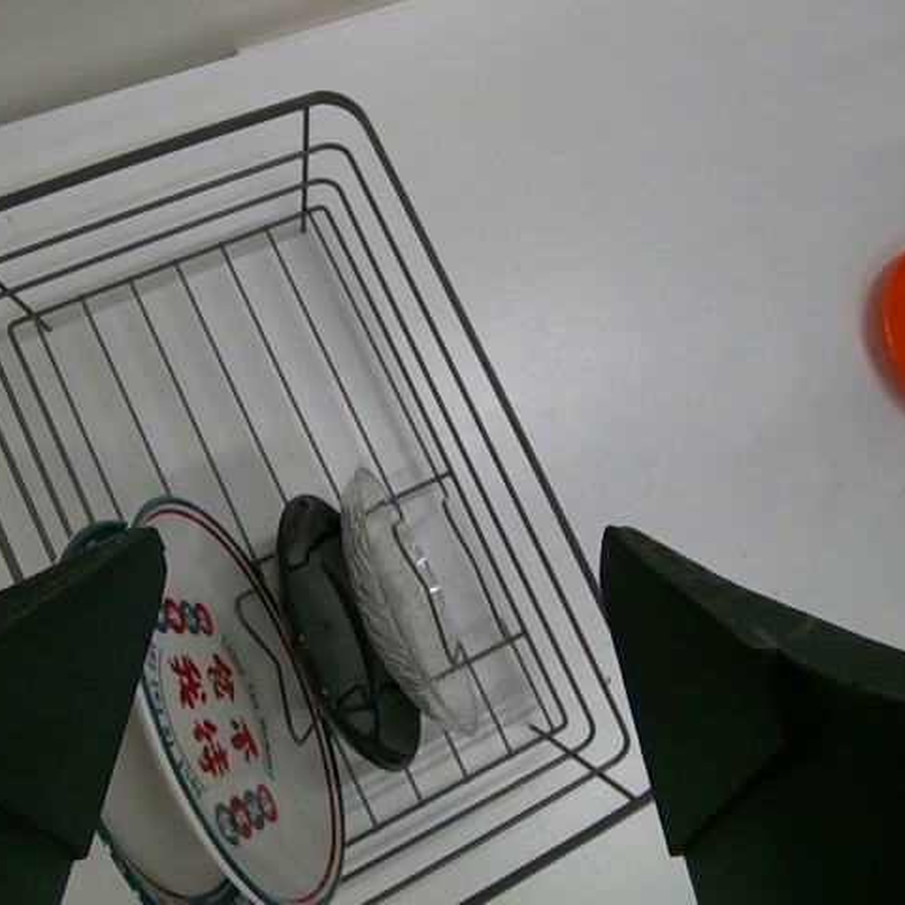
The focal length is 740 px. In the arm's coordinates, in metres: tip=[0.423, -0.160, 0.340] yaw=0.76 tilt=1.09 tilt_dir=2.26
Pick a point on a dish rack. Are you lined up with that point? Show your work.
Dish rack: pixel (457, 359)
Going straight down, the gripper lands at: (328, 584)
Gap right in the picture ~ 0.085 m
Gap up in the picture ~ 0.150 m
Picture right, in the arm's axes = (cos(yaw), sin(yaw)) = (cos(0.76), sin(0.76)) = (0.725, 0.689)
Picture up, in the arm's axes = (-sin(yaw), cos(yaw)) = (-0.689, 0.725)
Move = gap right * picture right + gap up * picture up = 0.085 * (0.725, 0.689) + 0.150 * (-0.689, 0.725) = (-0.042, 0.167) m
New position = tip + move = (0.423, -0.160) + (-0.042, 0.167) = (0.381, 0.007) m
Distance to move = sqrt((-0.042)**2 + 0.167**2) = 0.172 m
Lined up (within 0.02 m)? 0.172 >= 0.02, so no
